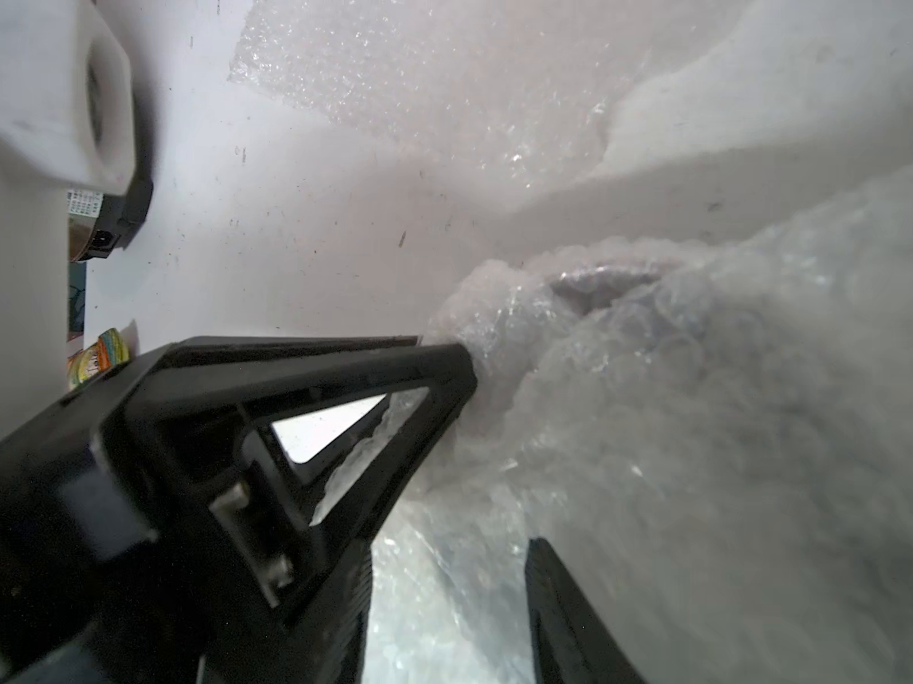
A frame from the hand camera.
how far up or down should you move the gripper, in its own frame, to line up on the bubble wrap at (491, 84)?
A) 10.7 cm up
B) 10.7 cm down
A
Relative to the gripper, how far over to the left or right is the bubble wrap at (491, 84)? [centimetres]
1.8 cm to the right
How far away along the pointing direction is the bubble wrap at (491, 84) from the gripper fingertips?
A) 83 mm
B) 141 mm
B
